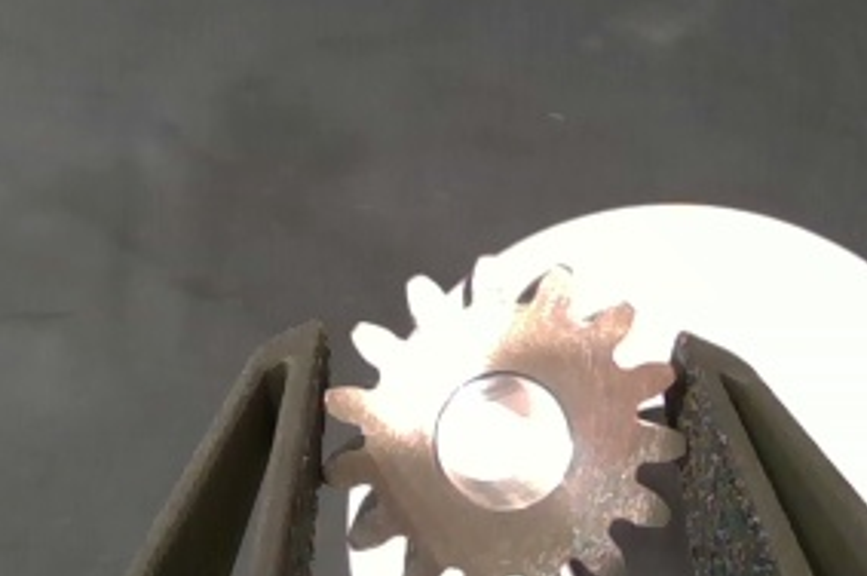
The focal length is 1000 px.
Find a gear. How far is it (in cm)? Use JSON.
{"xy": [470, 473], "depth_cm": 11.1}
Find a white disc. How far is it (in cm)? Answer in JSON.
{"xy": [724, 274], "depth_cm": 21.4}
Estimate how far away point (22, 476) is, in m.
0.228
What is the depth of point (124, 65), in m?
0.236
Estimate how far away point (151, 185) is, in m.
0.233
